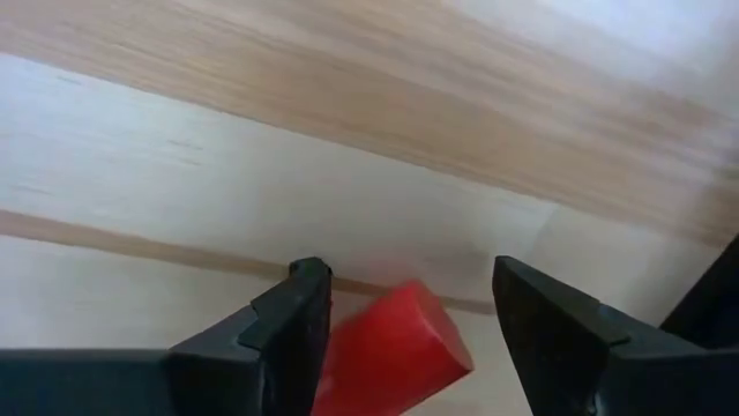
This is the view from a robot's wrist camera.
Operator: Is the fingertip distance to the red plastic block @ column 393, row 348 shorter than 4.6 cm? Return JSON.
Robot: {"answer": true}
